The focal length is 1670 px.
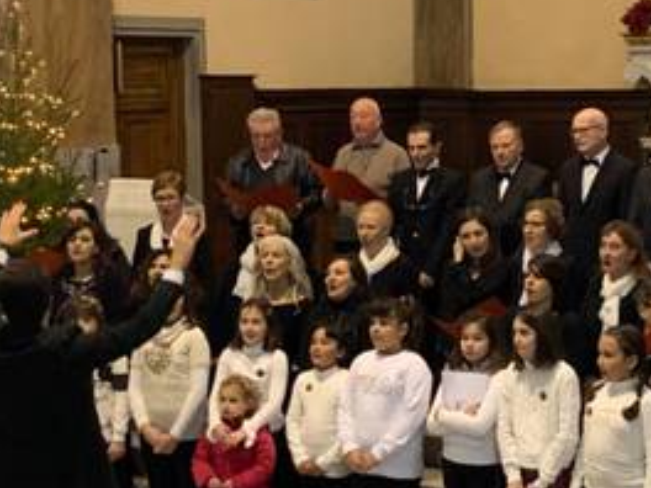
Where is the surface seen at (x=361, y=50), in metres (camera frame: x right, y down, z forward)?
(0.27, -1.47, 12.72)

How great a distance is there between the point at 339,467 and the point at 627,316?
4.11 feet

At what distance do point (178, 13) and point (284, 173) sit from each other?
3.18 metres

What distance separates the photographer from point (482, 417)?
6.07m

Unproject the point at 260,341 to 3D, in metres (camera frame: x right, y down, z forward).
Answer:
(-0.26, 0.39, 6.67)

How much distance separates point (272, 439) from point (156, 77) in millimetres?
4991

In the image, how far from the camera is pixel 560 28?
1305cm

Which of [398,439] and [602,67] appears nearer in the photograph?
[398,439]

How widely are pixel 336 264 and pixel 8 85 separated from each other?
385 cm

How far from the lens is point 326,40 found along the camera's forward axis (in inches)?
488

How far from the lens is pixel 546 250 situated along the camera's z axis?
259 inches

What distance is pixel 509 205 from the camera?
7504mm

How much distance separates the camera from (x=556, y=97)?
12916mm

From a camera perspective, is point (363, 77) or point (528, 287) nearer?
point (528, 287)

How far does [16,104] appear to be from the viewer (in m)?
9.57

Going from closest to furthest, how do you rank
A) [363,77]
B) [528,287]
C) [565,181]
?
[528,287] < [565,181] < [363,77]

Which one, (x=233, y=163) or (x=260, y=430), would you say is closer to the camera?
(x=260, y=430)

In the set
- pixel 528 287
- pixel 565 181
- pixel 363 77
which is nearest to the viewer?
pixel 528 287

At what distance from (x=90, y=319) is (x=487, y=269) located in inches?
62.9

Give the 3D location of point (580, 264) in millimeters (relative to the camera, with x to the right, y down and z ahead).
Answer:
(1103, 91, 7174)

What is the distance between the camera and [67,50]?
33.8 feet

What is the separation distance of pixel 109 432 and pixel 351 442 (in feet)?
4.65

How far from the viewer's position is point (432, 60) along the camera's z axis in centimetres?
1333
